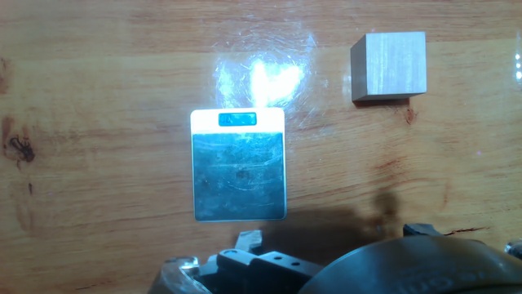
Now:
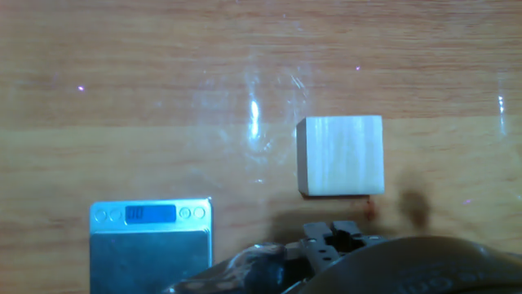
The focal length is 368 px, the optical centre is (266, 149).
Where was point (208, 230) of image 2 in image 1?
[282, 131]
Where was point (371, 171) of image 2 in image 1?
[416, 75]
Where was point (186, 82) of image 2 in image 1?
[261, 14]
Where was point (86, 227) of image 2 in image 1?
[186, 130]
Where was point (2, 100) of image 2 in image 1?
[114, 31]
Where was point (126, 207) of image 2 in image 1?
[219, 114]
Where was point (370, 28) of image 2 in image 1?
out of view
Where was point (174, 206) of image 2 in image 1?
[255, 113]
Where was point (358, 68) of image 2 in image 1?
[401, 1]
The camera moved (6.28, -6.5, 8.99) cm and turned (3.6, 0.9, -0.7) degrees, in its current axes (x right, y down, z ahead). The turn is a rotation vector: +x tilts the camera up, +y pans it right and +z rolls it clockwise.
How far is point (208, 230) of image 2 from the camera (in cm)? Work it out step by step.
In image 1: (282, 131)
Lens distortion: small
With the camera's turn undone = (282, 131) rotated by (-3.6, -0.9, 0.7) degrees = (276, 154)
Shift in y = 154 - 230 = -76 px
Pixels from centre = 154 - 149 = 5 px
Depth = (focal length × move down - pixels from centre × move ahead) / shift = (368 × (-6.5) - 5 × 8.99) / (-76) = (-2392 - 44.95) / (-76) = -2436.95 / (-76) = 32.1 cm
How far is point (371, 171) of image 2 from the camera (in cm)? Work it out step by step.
In image 1: (416, 75)
Lens distortion: small
With the camera's turn undone = (416, 75) rotated by (-3.6, -0.9, 0.7) degrees = (409, 101)
Shift in y = 101 - 171 = -70 px
Pixels from centre = 101 - 149 = -48 px
Depth = (focal length × move down - pixels from centre × move ahead) / shift = (368 × (-6.5) - (-48) × 8.99) / (-70) = (-2392 - (-431.52)) / (-70) = -1960.48 / (-70) = 28.0 cm
